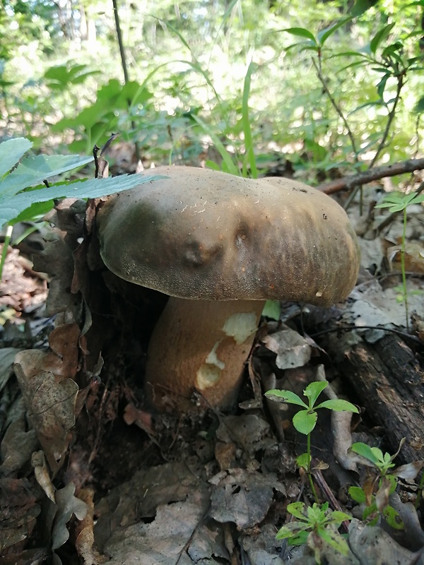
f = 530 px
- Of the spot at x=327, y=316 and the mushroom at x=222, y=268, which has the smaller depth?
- The mushroom at x=222, y=268
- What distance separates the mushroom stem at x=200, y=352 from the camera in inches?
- 11.3 inches
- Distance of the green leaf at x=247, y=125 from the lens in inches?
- 13.5 inches
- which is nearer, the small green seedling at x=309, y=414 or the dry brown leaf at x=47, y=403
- The small green seedling
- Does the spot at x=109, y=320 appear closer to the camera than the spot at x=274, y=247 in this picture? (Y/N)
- N
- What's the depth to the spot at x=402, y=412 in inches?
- 10.1 inches
